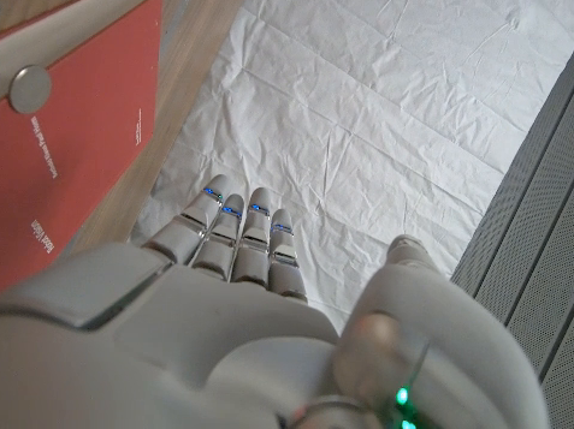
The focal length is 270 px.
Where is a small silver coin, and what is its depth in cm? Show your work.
Location: (29, 88)
Opposite edges: (11, 107), (47, 72)
Size in pixels = √((47 − 11)² + (107 − 72)²) = 50 px
Physical size ≈ 2.4 cm
Depth = focal length × physical size / size in pixels = 270 × 2.4 / 50 = 13.0 cm
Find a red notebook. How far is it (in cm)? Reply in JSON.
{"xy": [21, 202], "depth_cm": 16.6}
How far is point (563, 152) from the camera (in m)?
1.336
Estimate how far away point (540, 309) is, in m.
1.153
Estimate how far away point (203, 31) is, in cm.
44.6
